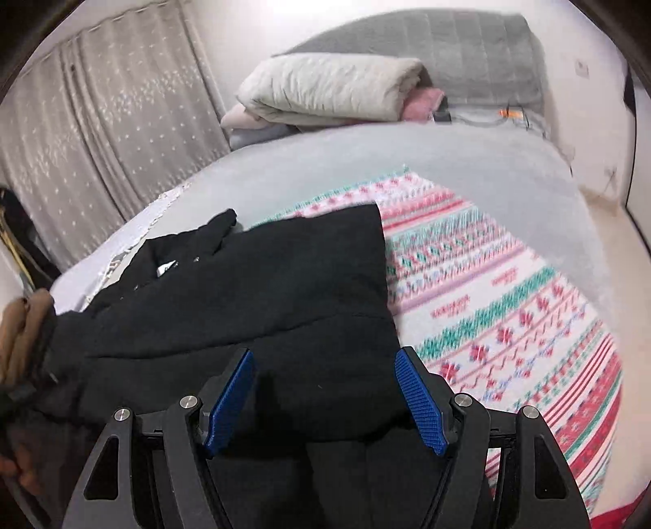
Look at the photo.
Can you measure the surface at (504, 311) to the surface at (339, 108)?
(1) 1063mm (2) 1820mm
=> (1)
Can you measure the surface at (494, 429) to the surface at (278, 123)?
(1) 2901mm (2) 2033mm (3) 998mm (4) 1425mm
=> (4)
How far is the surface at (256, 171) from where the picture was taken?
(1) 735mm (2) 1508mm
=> (1)
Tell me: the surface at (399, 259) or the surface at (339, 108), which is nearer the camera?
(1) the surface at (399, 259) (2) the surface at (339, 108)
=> (1)
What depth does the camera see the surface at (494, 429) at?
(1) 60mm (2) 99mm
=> (1)
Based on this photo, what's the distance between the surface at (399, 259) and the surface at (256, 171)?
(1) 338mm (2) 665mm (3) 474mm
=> (2)
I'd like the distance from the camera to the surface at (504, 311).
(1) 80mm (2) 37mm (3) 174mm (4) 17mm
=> (3)
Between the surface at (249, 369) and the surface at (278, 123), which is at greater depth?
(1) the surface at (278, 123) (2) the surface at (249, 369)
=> (1)
